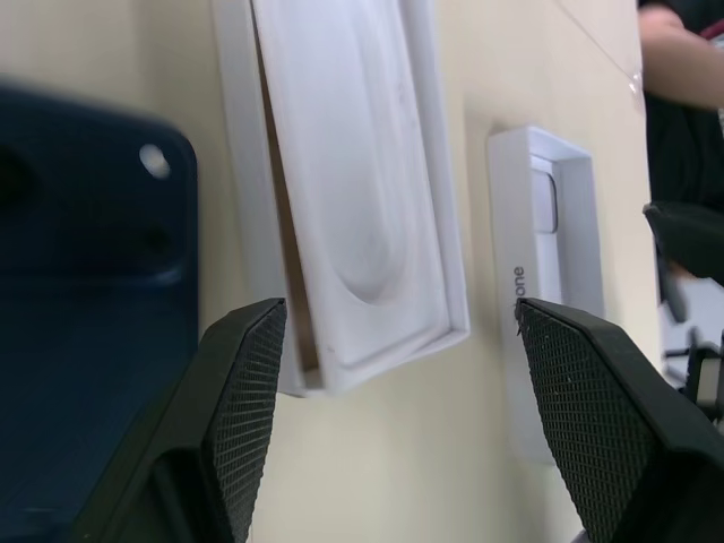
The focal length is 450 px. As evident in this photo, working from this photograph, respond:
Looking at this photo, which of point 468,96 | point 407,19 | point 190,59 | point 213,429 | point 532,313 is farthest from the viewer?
point 468,96

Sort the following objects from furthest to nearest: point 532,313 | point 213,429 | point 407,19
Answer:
1. point 407,19
2. point 532,313
3. point 213,429

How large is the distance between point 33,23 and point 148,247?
5.7 cm

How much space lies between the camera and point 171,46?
0.12 m

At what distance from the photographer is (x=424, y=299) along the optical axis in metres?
0.17

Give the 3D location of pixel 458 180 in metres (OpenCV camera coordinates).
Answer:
(0.049, -0.048, 0.226)

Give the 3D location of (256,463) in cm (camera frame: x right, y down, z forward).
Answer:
(-1.8, 3.3, 7.7)

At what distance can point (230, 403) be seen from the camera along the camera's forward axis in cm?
6.5

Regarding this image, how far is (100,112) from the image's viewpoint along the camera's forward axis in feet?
0.35

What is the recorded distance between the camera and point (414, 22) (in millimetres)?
179

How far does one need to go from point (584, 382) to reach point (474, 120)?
20.0 cm

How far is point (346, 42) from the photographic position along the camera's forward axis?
148 mm

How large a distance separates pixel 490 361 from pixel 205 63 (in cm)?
19.0

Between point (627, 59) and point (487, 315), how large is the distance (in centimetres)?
40.1

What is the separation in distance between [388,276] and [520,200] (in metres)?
0.13

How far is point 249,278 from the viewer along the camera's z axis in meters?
0.14

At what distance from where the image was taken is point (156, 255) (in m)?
0.12

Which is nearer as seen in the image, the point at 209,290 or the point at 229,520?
the point at 229,520

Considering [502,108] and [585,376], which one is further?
[502,108]

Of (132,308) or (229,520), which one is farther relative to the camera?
(132,308)

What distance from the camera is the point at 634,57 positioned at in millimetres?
485

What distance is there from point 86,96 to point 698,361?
26.5cm

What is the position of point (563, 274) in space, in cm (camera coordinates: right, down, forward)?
(14.0, 0.0, 30.8)
